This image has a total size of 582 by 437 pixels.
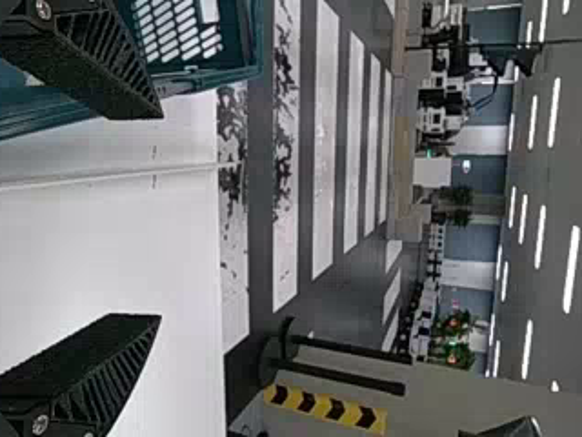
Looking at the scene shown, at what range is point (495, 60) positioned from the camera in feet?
18.21

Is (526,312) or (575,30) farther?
(526,312)

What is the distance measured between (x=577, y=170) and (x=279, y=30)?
5373mm

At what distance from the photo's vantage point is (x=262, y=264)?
246.4 cm

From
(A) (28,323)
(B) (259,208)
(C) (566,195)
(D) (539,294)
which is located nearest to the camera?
(A) (28,323)

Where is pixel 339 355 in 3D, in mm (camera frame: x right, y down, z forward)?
(384, 1090, 3118)

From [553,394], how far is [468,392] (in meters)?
0.56

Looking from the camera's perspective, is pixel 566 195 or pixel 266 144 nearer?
pixel 266 144

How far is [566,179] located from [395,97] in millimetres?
3038

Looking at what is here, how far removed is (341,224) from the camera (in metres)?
4.00

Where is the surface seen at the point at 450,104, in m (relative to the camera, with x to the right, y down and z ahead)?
(3.636, -2.599, 8.875)

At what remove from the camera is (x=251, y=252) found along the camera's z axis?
232.0 centimetres

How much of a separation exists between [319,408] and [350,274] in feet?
7.07

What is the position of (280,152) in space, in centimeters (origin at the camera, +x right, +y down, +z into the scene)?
(-6.3, -43.4, 258.0)

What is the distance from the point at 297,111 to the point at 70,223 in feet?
8.18

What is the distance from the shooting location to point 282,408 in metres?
2.55

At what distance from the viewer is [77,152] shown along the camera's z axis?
0.41 m

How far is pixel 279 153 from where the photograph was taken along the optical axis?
2543mm

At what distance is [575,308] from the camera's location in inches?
203.35

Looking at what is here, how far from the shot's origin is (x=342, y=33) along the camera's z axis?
356.7cm

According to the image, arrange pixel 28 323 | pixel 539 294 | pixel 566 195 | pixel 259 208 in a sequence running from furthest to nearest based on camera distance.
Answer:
1. pixel 539 294
2. pixel 566 195
3. pixel 259 208
4. pixel 28 323

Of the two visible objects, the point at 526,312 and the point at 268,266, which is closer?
the point at 268,266

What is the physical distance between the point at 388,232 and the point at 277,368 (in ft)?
14.29
